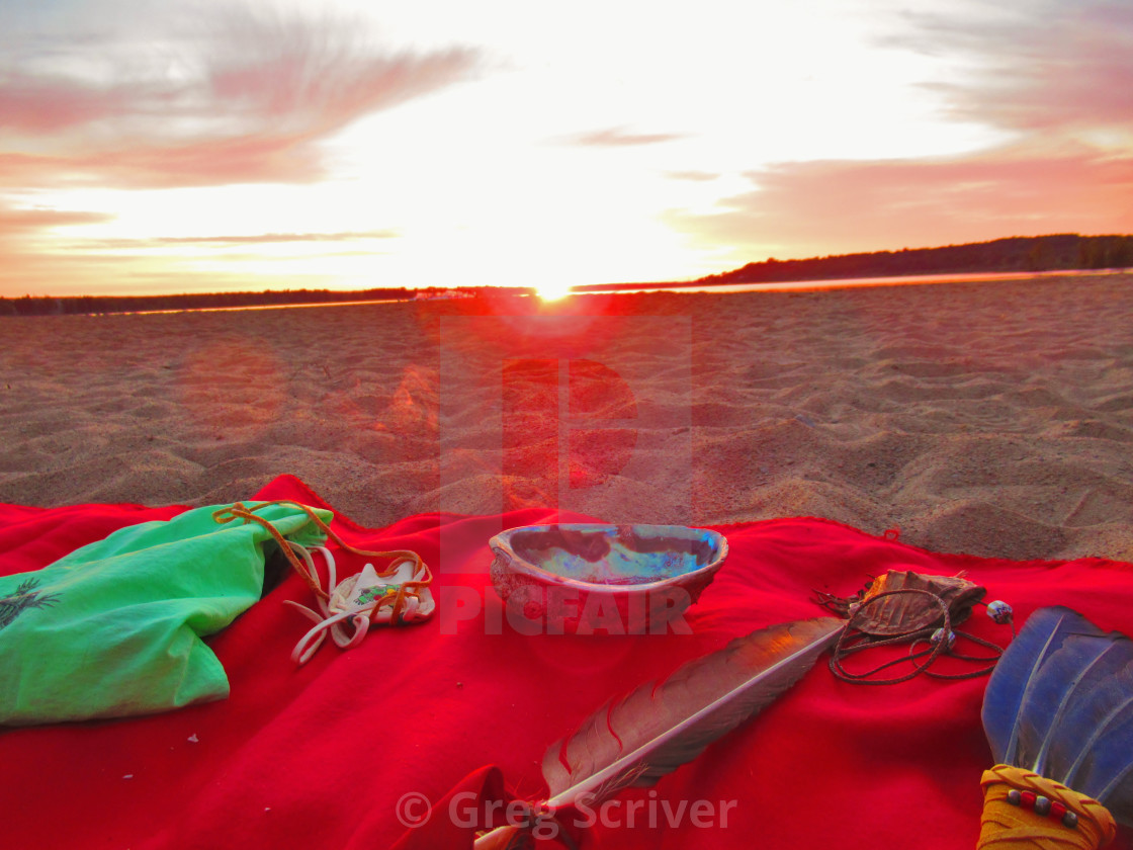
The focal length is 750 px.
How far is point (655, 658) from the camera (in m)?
0.43
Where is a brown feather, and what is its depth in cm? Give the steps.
Position in the image: (681, 713)
Edges: (549, 787), (844, 622)
Apparent size = √((844 − 549)² + (787 − 622)²) = 338 px
Actual size ≈ 16.7 cm
Distance = focal length × actual size ÷ apparent size = 750 × 16.7 ÷ 338 = 37.1 cm
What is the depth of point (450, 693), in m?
0.41
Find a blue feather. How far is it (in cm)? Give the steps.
Position in the image: (1020, 678)
Edges: (991, 754), (1050, 607)
Apparent size = √((1050 − 991)² + (754 − 607)²) = 158 px
Actual size ≈ 7.8 cm
Distance = focal length × actual size ÷ apparent size = 750 × 7.8 ÷ 158 = 37.0 cm
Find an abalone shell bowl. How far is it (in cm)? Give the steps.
Position in the image: (604, 576)
Edges: (493, 581), (722, 565)
Apparent size = √((722 − 493)² + (581 − 565)²) = 230 px
Actual size ≈ 13.9 cm
Distance = focal length × actual size ÷ apparent size = 750 × 13.9 ÷ 230 = 45.3 cm
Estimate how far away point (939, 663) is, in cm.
41.6
